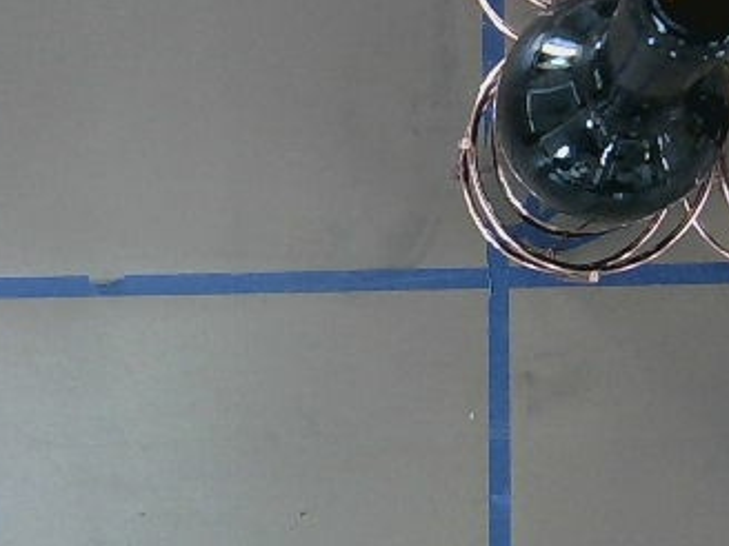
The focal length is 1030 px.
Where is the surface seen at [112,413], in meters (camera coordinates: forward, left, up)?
(0.484, 0.118, -0.066)

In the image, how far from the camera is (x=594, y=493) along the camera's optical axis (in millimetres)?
469

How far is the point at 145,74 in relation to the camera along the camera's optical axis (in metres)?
0.481

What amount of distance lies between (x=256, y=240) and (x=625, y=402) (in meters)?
0.186

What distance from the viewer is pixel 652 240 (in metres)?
0.444

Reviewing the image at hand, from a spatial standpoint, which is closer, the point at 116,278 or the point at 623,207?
the point at 623,207

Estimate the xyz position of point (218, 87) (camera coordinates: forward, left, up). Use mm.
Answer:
(479, 66, 85)

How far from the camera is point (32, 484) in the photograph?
487 mm

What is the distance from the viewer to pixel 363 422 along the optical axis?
476 mm

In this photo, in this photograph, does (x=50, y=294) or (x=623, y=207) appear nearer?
(x=623, y=207)

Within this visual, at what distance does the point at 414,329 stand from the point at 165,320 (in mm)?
116

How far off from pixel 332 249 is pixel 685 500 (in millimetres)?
201

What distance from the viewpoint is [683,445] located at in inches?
18.32

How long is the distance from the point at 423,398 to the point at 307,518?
0.258 ft

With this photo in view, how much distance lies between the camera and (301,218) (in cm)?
47.7

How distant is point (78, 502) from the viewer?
48.6 cm

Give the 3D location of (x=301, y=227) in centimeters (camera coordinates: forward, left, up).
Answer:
(47.7, 2.9, 2.1)

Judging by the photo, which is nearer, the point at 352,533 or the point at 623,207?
the point at 623,207

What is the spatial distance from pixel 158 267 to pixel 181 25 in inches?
4.37

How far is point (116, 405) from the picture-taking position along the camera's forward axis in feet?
1.588

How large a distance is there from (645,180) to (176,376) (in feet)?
0.851
